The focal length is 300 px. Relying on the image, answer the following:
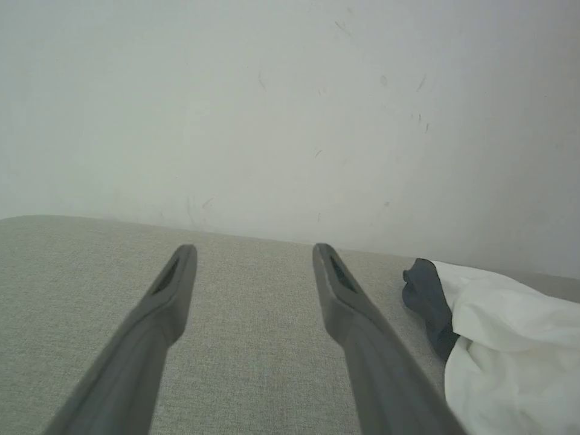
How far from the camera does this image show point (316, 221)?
0.615m

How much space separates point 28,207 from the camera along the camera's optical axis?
1.864 ft

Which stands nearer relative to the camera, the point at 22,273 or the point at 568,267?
the point at 22,273

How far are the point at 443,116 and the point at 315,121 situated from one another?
22.3cm

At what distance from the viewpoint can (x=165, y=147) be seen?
0.532m

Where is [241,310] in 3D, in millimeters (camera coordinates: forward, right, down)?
(296, -48, 92)

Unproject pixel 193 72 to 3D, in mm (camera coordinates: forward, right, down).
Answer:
(478, -161, -241)

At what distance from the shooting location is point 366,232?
24.89 inches

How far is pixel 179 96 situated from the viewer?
0.494 m

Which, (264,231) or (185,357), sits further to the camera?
(264,231)

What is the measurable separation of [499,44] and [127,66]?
0.607 m

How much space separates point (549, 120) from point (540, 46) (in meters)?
0.131

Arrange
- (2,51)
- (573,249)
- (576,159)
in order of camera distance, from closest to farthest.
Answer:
(2,51) < (576,159) < (573,249)

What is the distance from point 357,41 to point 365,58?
2.9 cm

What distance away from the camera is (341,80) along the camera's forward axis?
19.54 inches

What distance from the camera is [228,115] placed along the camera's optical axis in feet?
1.683

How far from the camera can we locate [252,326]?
0.278 metres

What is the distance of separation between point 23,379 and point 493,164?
0.718 metres

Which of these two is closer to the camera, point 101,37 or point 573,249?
point 101,37

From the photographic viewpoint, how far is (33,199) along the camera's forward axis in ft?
1.842

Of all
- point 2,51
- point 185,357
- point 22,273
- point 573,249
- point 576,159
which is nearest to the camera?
point 185,357

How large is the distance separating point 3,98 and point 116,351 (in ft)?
2.215

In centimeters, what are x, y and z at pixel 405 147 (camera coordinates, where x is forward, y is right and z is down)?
(55.4, 20.6, -12.7)
